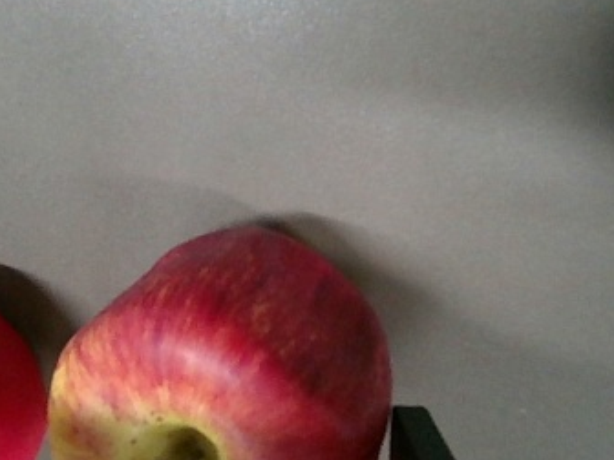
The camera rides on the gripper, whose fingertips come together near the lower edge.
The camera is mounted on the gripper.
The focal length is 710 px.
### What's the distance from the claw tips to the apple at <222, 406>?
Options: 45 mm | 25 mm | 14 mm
45 mm

